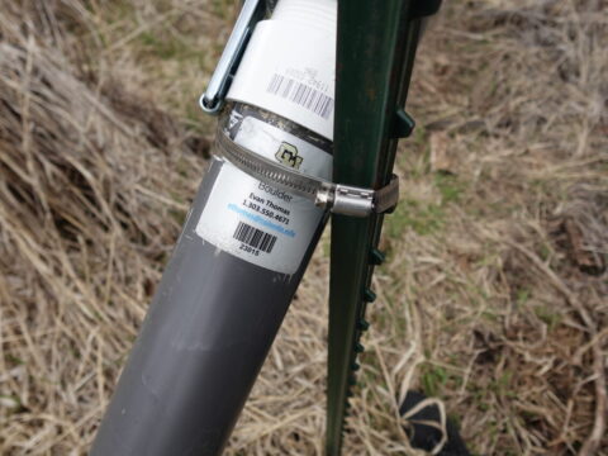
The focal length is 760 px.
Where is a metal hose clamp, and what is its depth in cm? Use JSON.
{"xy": [309, 184], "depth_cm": 40.1}
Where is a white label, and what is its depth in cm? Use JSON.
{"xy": [264, 204], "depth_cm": 41.6}
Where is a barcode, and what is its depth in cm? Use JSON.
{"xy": [302, 95], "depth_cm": 39.7}
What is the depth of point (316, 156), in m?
0.409
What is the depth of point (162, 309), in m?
0.451
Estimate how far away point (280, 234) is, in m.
0.424
